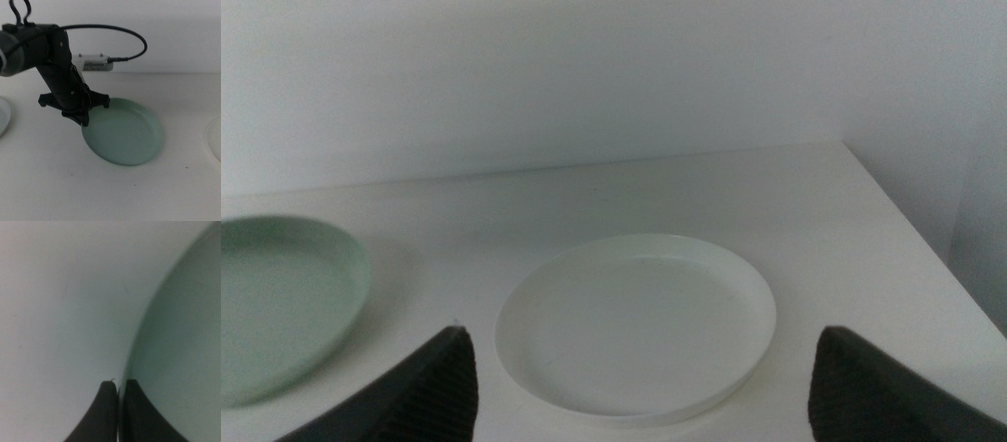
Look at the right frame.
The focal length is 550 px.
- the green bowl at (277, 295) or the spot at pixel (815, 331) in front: spot at pixel (815, 331)
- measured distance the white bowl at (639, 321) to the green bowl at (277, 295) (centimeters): 30.7
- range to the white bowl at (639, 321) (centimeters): 37.9
